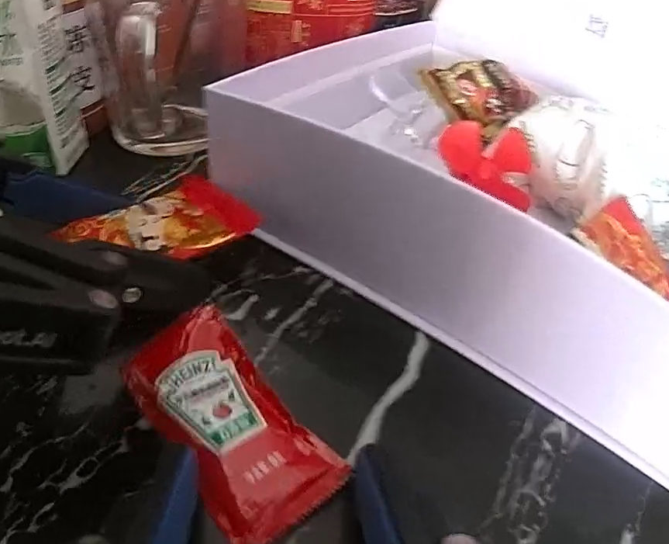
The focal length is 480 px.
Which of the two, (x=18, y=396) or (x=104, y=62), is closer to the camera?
(x=18, y=396)

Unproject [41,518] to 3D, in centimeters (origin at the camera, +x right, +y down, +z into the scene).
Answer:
(-8.0, 6.7, 10.0)

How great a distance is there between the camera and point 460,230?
13.8 cm

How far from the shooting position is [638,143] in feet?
0.59

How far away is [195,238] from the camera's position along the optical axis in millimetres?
167

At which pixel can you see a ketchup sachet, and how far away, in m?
[236, 414], 0.120 m

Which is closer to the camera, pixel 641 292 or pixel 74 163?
pixel 641 292

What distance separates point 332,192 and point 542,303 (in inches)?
3.00

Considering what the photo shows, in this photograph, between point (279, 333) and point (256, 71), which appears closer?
point (279, 333)

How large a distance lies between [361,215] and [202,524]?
0.11 metres

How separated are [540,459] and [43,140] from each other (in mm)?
255

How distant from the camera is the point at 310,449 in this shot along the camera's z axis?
11.8 cm

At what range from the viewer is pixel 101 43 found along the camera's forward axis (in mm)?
193

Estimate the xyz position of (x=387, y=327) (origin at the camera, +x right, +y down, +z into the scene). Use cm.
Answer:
(1.9, 1.9, 16.7)

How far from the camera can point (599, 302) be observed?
0.12 metres

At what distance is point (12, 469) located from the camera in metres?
0.11

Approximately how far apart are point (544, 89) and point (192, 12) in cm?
23.1

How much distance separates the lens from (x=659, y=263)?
0.504 ft
